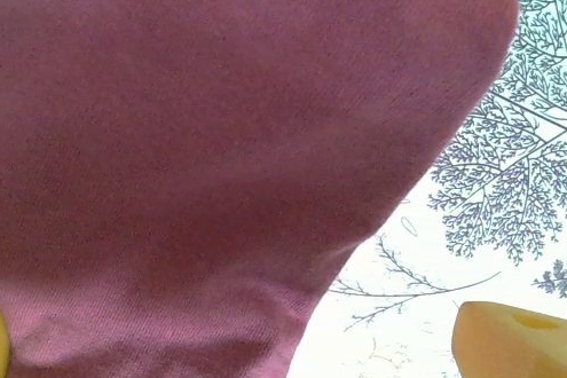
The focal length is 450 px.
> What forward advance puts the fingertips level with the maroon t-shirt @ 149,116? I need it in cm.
3.7 cm
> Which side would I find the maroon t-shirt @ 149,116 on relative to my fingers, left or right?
left
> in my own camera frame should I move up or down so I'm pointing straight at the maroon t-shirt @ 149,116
up
